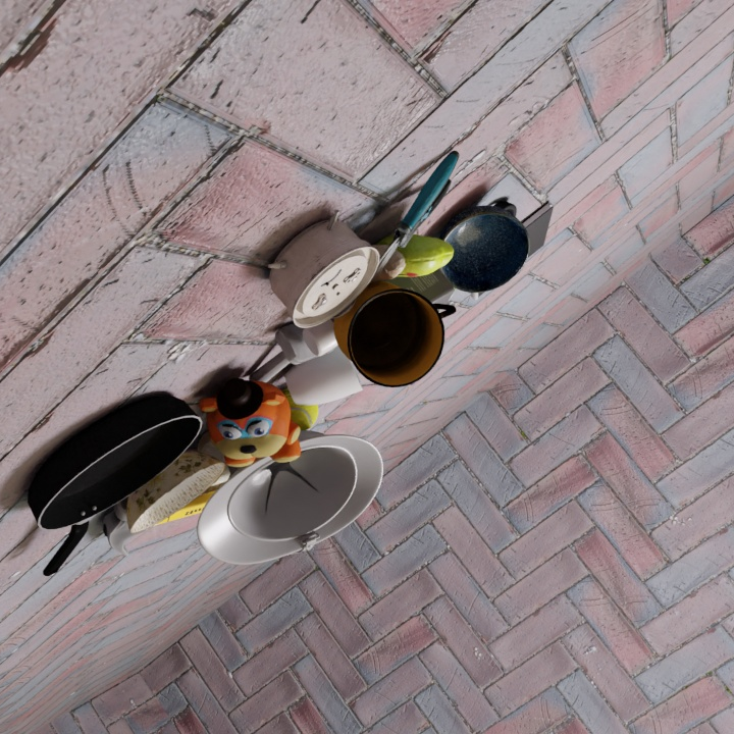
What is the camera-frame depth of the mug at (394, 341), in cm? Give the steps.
Edge pixels: (335, 318), (439, 357)
Real size across the line of sight ~ 11.7 cm
Size in pixels = sqrt((439 - 335)**2 + (357 - 318)**2) = 111 px
Focal length ~ 940 px
Depth = focal length * real size / size in pixels = 940 * 11.7 / 111 = 99.1 cm
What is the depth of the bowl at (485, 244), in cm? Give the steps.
Edge pixels: (443, 239), (528, 239)
Real size across the line of sight ~ 10.6 cm
Size in pixels = 528 - 443 = 85 px
Depth = focal length * real size / size in pixels = 940 * 10.6 / 85 = 117.2 cm
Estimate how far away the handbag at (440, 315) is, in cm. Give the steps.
Edge pixels: (430, 301), (419, 379)
Real size across the line of sight ~ 11.9 cm
Size in pixels = sqrt((430 - 419)**2 + (379 - 301)**2) = 79 px
Depth = focal length * real size / size in pixels = 940 * 11.9 / 79 = 141.6 cm
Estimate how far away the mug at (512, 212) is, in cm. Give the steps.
Edge pixels: (497, 198), (527, 257)
Real size across the line of sight ~ 8.7 cm
Size in pixels = sqrt((527 - 497)**2 + (257 - 198)**2) = 66 px
Depth = focal length * real size / size in pixels = 940 * 8.7 / 66 = 123.9 cm
